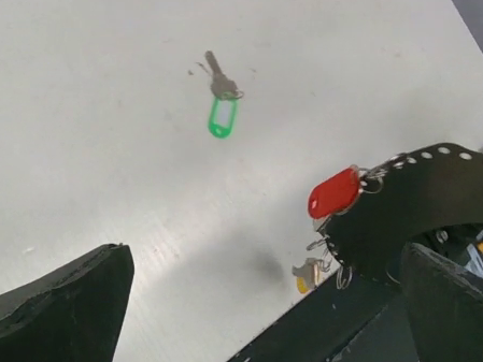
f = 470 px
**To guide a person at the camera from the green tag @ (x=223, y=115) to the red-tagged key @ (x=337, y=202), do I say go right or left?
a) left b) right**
b

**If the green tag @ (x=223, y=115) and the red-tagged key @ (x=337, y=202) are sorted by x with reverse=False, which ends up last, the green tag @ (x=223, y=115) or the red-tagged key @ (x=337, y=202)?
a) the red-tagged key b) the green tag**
a

